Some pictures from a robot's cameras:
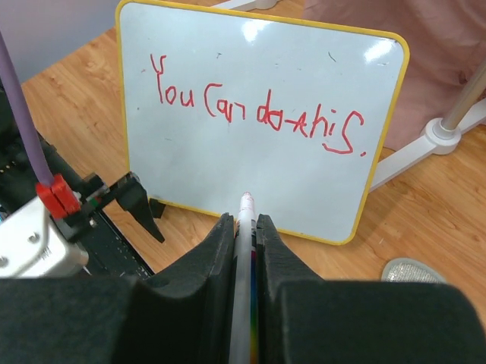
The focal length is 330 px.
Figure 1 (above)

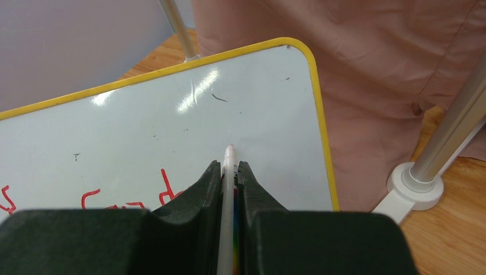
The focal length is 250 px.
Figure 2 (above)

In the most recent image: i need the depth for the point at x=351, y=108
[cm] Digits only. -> 36.3
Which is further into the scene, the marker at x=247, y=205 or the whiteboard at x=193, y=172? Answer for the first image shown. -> whiteboard
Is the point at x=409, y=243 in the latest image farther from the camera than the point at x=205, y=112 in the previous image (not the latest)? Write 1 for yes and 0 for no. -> 0
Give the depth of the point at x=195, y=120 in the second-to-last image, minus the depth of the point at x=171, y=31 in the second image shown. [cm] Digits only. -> -36.4
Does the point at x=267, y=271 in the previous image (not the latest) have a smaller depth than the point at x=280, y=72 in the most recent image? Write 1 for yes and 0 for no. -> 1
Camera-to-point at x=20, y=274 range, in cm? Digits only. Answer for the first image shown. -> 18.7
